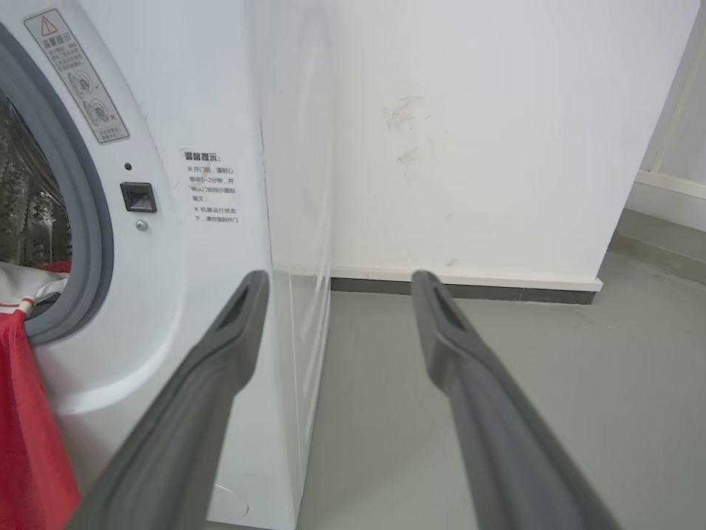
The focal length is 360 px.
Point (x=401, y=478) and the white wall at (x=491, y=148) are 25.8 inches apart.
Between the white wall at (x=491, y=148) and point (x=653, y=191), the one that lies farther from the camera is point (x=653, y=191).
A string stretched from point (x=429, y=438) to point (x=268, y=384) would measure 15.9 inches.
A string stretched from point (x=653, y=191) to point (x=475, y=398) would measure 62.7 inches.
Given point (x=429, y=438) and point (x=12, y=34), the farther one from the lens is point (x=429, y=438).
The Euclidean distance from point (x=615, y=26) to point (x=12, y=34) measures 34.6 inches.
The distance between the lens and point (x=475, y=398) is 2.9 inches.
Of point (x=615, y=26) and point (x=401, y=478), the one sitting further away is point (x=615, y=26).
